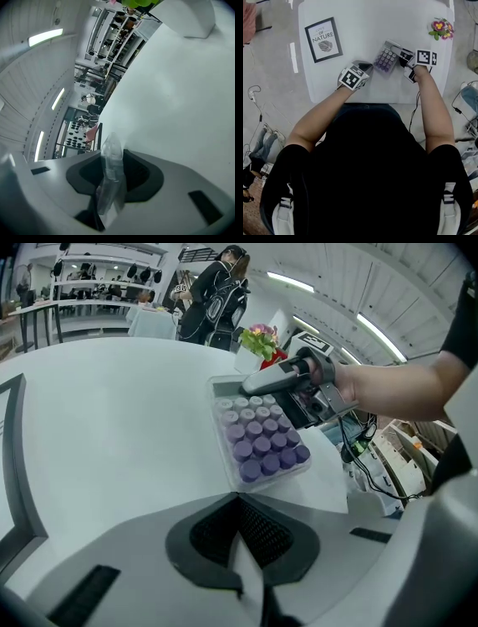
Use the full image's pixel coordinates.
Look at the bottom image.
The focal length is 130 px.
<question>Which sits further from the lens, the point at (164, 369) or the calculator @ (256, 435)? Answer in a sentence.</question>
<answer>From the camera's viewpoint, the farther of the calculator @ (256, 435) and the point at (164, 369) is the point at (164, 369).</answer>
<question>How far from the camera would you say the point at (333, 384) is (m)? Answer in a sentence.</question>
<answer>From the viewpoint of this photo, the point at (333, 384) is 0.157 m away.</answer>
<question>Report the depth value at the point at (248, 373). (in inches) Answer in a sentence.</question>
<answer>The range from the camera to the point at (248, 373) is 13.6 in.</answer>
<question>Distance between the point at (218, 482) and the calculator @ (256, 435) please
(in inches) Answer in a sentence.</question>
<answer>The vector from the point at (218, 482) to the calculator @ (256, 435) has a length of 2.5 in.</answer>
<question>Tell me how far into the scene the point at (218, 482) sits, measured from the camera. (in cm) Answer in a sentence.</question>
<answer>The range from the camera to the point at (218, 482) is 12.7 cm.</answer>
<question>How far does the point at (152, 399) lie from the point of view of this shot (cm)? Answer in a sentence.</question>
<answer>Measured from the camera, the point at (152, 399) is 13.8 cm away.</answer>
